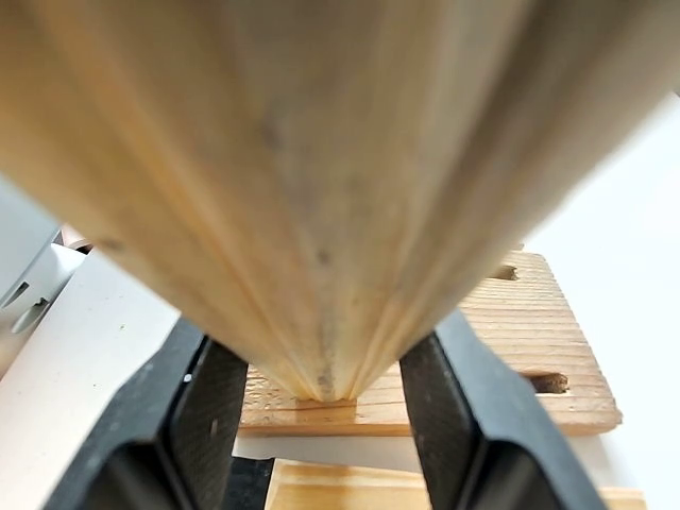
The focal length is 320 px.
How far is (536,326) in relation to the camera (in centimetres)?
14.8

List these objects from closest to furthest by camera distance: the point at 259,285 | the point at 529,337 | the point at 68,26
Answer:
the point at 68,26 → the point at 259,285 → the point at 529,337

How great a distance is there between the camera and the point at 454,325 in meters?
0.070

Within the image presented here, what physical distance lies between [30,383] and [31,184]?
0.212 m

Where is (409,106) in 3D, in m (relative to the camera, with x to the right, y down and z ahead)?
(0.008, -0.017, 0.033)

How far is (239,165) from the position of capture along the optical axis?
0.037 meters

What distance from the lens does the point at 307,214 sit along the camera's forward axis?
4.2cm

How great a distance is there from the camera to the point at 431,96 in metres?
0.033

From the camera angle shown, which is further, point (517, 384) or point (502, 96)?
point (517, 384)

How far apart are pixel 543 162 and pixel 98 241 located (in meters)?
0.059

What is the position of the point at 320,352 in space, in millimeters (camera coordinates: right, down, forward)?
(-3, 17, 69)

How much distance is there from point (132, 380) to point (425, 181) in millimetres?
62

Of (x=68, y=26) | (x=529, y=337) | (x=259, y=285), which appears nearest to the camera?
(x=68, y=26)

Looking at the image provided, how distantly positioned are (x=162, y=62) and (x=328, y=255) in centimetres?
2.9

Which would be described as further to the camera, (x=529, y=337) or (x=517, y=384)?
(x=529, y=337)

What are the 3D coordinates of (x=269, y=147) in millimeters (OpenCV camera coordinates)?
(-7, -14, 35)

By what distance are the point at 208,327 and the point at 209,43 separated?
1.88 inches

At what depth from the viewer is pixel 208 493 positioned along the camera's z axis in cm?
6.7

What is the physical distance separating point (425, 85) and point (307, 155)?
1.4cm

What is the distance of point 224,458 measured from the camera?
74 mm

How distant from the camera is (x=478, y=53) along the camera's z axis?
3.1 cm

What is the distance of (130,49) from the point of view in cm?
3.0
